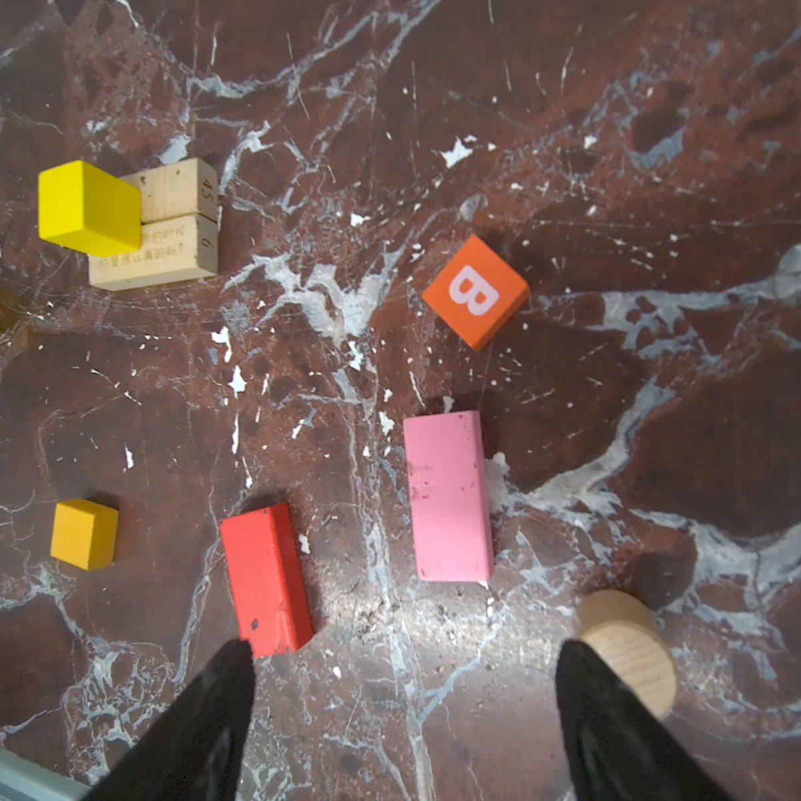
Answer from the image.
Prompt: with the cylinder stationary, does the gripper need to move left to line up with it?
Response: No.

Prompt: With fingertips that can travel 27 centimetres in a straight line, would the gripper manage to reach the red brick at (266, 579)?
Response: Yes.

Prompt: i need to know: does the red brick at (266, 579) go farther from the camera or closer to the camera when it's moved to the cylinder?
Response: Closer.

